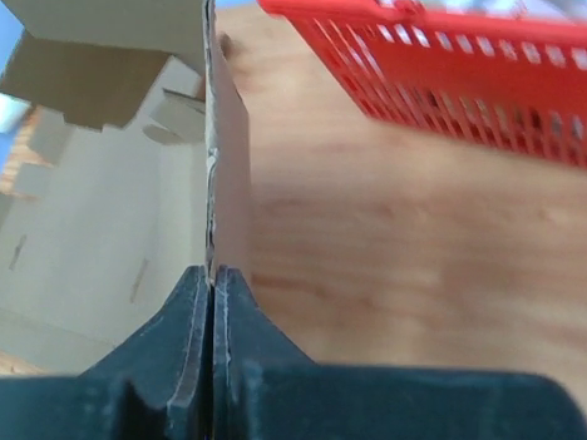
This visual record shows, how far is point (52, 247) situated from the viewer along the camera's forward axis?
77.0 centimetres

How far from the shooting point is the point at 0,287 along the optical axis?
77.9 centimetres

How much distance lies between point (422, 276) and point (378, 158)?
148 mm

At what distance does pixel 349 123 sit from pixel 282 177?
0.103 m

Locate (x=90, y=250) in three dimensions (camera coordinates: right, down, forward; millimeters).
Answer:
(-290, 43, 738)

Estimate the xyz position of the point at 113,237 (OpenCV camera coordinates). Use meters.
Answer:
(-0.254, 0.025, 0.732)

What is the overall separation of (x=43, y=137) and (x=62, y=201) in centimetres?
13.3

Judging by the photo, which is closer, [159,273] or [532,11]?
[532,11]

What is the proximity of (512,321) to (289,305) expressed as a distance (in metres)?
0.217

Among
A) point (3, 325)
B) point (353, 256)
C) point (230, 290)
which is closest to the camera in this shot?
point (230, 290)

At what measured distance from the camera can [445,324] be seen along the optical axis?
0.538 m

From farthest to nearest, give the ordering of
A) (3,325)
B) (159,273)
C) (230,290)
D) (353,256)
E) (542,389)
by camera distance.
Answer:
(3,325) > (159,273) > (353,256) > (230,290) > (542,389)

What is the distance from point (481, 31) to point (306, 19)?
0.480 feet

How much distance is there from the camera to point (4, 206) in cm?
85.2

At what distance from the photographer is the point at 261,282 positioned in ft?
2.047

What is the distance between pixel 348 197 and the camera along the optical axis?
628mm

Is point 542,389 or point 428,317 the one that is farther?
point 428,317

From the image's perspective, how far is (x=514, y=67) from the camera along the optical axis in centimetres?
42.3

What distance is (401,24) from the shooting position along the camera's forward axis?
15.99 inches

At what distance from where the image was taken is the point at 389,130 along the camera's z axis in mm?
643

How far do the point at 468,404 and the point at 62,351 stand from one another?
0.740 meters

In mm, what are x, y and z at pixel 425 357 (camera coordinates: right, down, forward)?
(121, 130, 532)

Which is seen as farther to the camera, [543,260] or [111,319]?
[111,319]
